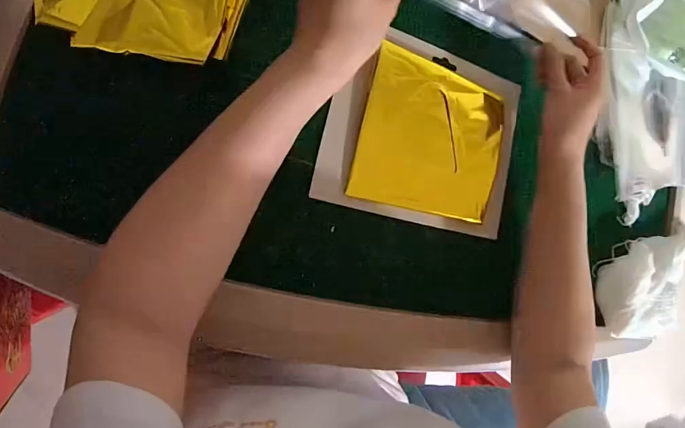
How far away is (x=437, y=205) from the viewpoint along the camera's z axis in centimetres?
35.9

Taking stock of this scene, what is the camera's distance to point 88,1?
240 millimetres

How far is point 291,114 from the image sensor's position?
251 mm

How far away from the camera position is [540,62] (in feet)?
1.151

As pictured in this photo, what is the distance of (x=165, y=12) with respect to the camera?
10.26 inches

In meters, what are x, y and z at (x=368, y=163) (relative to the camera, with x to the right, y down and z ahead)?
(0.021, -0.041, 0.340)

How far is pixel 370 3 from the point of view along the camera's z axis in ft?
0.807

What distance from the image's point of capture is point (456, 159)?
361 mm

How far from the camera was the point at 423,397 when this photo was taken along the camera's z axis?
604mm

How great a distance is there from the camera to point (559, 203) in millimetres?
336
